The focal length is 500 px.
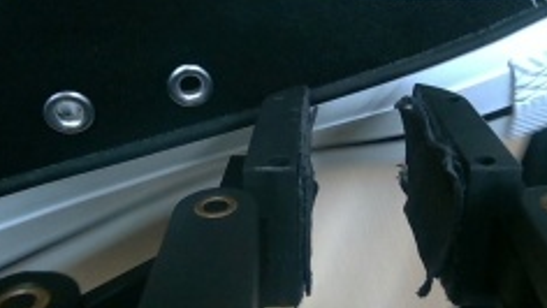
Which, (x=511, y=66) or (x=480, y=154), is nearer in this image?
(x=480, y=154)

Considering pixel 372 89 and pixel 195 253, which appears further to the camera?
pixel 372 89

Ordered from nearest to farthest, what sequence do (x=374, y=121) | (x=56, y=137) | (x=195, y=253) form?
1. (x=195, y=253)
2. (x=56, y=137)
3. (x=374, y=121)

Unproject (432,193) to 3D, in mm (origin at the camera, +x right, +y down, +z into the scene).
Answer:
(30, 7, 91)

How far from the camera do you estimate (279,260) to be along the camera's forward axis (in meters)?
0.086

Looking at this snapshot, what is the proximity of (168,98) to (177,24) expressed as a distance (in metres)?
0.018

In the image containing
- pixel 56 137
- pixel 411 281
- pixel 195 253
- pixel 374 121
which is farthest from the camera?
pixel 411 281

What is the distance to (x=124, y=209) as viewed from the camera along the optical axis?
0.132 meters

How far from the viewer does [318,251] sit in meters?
0.171

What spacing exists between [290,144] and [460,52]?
0.068m

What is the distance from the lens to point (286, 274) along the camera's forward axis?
0.086 metres

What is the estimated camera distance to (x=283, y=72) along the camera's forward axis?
0.129 metres

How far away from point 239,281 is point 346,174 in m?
0.116

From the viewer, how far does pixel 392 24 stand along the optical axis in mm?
131

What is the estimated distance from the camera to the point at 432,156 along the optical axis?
91 millimetres

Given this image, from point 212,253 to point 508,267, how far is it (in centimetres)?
4.7

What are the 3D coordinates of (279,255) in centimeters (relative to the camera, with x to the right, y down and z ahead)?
(0.1, 1.7, 8.5)

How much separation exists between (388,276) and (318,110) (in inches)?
2.96

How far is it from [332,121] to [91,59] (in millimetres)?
61

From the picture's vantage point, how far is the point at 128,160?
0.120 m

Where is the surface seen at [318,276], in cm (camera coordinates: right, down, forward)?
(1.5, 4.1, 17.0)

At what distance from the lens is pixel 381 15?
0.131m

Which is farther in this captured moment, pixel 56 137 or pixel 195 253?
pixel 56 137
